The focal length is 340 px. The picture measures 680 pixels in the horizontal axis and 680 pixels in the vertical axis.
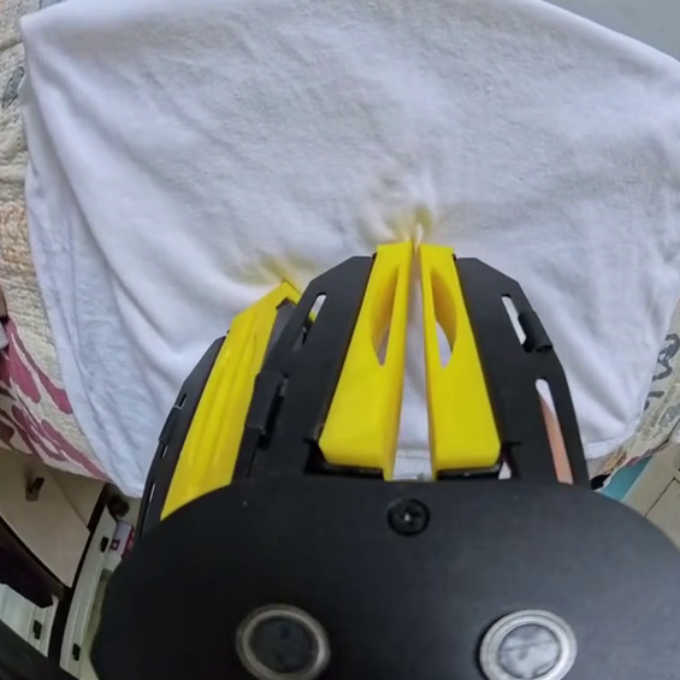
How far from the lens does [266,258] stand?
0.156 m

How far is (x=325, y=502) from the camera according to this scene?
0.056 m

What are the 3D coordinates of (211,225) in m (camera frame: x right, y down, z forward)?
(-0.063, -0.051, 0.150)

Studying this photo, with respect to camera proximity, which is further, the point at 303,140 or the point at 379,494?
the point at 303,140

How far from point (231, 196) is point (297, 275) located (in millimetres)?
48

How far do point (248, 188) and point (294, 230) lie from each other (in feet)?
0.094

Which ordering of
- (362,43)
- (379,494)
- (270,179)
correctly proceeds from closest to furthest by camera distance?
(379,494), (362,43), (270,179)

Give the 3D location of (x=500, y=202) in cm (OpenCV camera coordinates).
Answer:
(7.5, -6.3, 13.6)

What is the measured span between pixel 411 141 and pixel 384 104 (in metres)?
0.020

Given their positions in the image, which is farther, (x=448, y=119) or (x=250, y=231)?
(x=250, y=231)

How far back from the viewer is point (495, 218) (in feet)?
0.462

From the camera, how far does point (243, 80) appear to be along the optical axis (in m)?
0.113

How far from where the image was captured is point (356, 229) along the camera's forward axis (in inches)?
5.76

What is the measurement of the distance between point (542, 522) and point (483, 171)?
0.140 metres

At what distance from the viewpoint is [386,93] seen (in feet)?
0.372

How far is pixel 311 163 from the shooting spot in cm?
13.4

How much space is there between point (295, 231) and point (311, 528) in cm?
12.4

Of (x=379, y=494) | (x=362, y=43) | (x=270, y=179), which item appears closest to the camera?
(x=379, y=494)

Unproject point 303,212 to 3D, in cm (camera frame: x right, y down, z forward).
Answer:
(-1.7, -5.6, 14.4)

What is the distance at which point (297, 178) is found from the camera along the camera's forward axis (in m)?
0.137

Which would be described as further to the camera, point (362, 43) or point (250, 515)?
point (362, 43)

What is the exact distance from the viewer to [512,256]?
152mm

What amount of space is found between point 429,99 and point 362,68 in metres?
0.032
